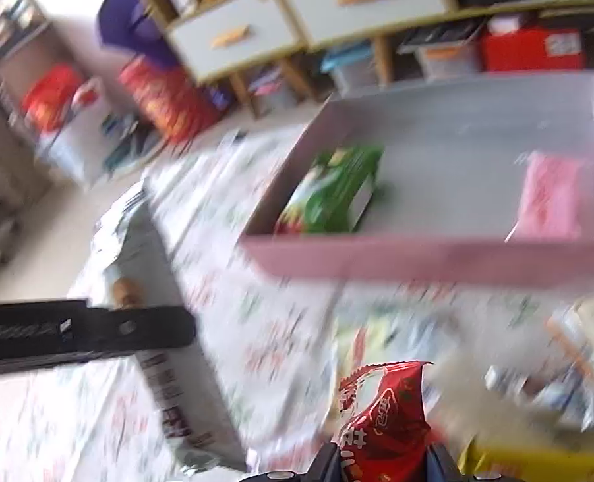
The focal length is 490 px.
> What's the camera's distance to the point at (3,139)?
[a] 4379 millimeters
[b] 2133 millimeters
[b]
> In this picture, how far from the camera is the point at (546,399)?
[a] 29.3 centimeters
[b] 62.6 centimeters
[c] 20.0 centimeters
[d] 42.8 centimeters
[c]
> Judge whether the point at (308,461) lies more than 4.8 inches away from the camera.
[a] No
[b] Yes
[b]
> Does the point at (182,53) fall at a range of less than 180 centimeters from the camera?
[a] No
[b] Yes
[b]
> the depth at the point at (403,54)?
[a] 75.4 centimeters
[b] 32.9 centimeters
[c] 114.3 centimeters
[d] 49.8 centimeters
[c]
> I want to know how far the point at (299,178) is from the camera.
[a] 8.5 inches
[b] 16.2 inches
[b]
